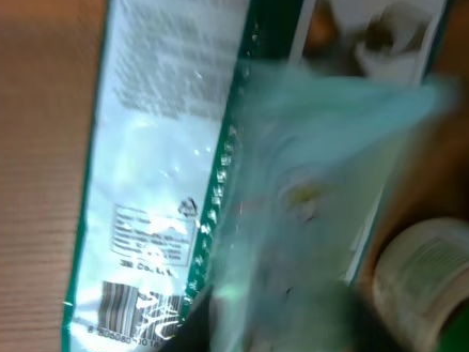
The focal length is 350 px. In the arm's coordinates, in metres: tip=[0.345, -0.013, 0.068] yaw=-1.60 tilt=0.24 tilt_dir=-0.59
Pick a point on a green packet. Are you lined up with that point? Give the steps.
Green packet: at (172, 79)
Spot straight below the gripper: (259, 242)
Error right in the image ~ -0.033 m
Error up in the image ~ 0.065 m
Image right, in the arm's axes = (cos(yaw), sin(yaw)) = (cos(-1.60), sin(-1.60)) = (-0.029, -1.000)
Image up, in the arm's axes = (-sin(yaw), cos(yaw)) = (1.000, -0.029)
Move = error right * image right + error up * image up = -0.033 * (-0.029, -1.000) + 0.065 * (1.000, -0.029) = (0.066, 0.031) m
Target = tip + move = (0.345, -0.013) + (0.066, 0.031) = (0.411, 0.018) m
Length of the move = sqrt(0.066**2 + 0.031**2) = 0.073 m
Lined up (within 0.02 m)? 0.073 >= 0.02, so no
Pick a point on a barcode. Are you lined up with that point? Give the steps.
Barcode: at (139, 312)
Spot straight below the gripper: (259, 242)
Error right in the image ~ -0.056 m
Error up in the image ~ -0.040 m
Image right, in the arm's axes = (cos(yaw), sin(yaw)) = (cos(-1.60), sin(-1.60)) = (-0.029, -1.000)
Image up, in the arm's axes = (-sin(yaw), cos(yaw)) = (1.000, -0.029)
Move = error right * image right + error up * image up = -0.056 * (-0.029, -1.000) + (-0.040) * (1.000, -0.029) = (-0.038, 0.057) m
Target = tip + move = (0.345, -0.013) + (-0.038, 0.057) = (0.307, 0.044) m
Length of the move = sqrt((-0.038)**2 + 0.057**2) = 0.069 m
Lined up (within 0.02 m)? 0.069 >= 0.02, so no
